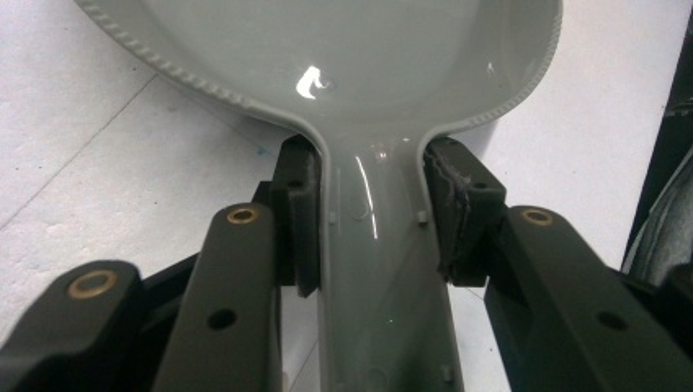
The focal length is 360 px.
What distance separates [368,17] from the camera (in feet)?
0.46

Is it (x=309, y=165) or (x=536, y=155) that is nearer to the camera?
(x=309, y=165)

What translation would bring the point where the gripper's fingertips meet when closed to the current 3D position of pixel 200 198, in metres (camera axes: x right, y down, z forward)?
(-0.052, 0.005, 0.006)

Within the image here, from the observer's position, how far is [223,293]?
0.06 meters

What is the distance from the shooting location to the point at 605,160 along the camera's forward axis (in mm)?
169

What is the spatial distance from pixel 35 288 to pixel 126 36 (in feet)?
0.24

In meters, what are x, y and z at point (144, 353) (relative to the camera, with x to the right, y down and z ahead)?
(-0.036, 0.028, 0.062)

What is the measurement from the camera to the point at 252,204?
82 millimetres

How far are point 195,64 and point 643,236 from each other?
11.39 inches

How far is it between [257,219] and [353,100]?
6.8 cm

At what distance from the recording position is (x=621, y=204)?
6.54 inches

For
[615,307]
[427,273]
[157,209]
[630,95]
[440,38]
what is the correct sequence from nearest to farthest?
1. [615,307]
2. [427,273]
3. [157,209]
4. [440,38]
5. [630,95]

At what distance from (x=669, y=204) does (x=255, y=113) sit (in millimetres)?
278

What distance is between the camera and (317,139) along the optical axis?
9.6cm

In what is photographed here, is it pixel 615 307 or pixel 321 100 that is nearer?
pixel 615 307

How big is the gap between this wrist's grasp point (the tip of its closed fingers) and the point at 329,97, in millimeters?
37

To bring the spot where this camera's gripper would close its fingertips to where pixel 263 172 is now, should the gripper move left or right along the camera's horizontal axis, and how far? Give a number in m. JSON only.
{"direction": "left", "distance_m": 0.033}

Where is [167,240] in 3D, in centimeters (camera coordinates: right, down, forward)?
(-5.5, 1.4, 10.8)

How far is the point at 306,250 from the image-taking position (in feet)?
0.27

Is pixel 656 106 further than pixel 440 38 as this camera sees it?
Yes

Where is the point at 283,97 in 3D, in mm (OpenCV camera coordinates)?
(-21, -33, 120)

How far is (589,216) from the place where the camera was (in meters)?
0.16

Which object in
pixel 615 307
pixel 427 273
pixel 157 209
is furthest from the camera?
pixel 157 209

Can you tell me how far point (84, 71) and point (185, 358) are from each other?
10.8 centimetres

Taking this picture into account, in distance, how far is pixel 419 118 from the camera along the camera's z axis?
12.1cm

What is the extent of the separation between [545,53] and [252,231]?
0.407 feet

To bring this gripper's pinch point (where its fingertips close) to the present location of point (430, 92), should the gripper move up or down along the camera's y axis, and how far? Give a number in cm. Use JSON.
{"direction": "up", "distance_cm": 3.6}
